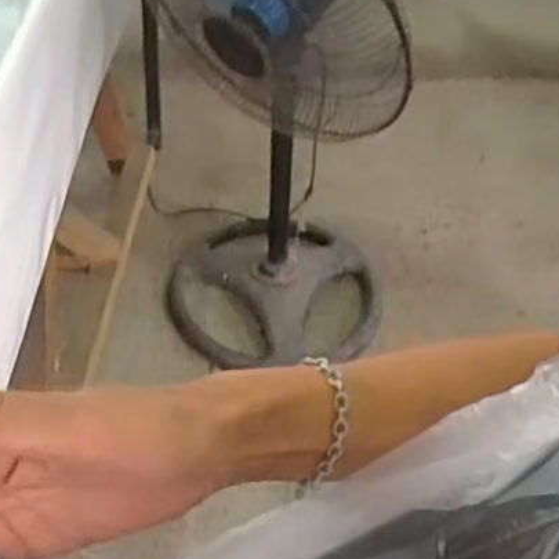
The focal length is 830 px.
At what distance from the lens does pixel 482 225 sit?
5.287ft

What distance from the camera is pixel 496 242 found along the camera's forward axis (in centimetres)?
158.7

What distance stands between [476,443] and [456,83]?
65.54 inches

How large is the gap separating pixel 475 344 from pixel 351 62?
29.01 inches

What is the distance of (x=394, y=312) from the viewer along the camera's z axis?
1.473 meters

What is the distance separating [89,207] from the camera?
5.509 feet

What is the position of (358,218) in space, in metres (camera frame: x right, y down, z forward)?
(0.149, -0.115, 1.577)

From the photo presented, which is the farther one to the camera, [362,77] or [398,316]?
[398,316]

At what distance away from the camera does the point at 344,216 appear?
5.156ft

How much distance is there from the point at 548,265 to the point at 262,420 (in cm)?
132.4

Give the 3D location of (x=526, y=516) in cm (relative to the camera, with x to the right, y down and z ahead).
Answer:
(7.7, 7.4, 26.7)

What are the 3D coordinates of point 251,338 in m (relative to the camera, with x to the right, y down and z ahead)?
(-0.048, 0.102, 1.440)

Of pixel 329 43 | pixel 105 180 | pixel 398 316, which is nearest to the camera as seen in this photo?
pixel 329 43

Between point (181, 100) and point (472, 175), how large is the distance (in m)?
0.614

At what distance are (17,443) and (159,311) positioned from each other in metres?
1.206

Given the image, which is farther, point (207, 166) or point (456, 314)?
point (207, 166)

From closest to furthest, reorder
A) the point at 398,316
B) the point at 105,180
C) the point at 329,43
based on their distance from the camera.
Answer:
the point at 329,43
the point at 398,316
the point at 105,180

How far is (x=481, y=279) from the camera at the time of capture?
1514 millimetres

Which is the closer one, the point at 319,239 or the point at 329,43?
the point at 329,43

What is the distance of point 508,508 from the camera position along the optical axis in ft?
0.896

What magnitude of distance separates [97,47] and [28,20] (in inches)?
13.68

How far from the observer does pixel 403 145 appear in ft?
5.645

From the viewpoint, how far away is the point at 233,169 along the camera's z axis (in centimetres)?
161.3
